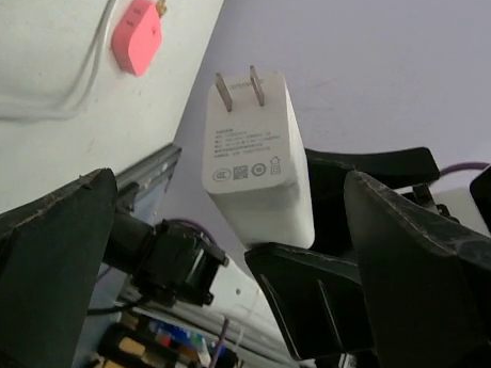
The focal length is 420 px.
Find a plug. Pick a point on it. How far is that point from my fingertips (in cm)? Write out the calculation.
Where the fingertips would meet: at (228, 180), depth ≈ 14.9 cm
Plug: at (255, 174), depth ≈ 14.0 cm
Ahead = object depth − fingertip depth = 14.0 − 14.9 = -0.9 cm
Right of the fingertips ≈ 0.9 cm
Down from the fingertips ≈ -0.3 cm
Straight-line distance = √(ahead² + right² + down²) = √((-0.9)² + 0.9² + (-0.3)²) = 1.3 cm
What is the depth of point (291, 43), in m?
0.709
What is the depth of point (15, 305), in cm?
8.6
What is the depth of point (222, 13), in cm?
71.3
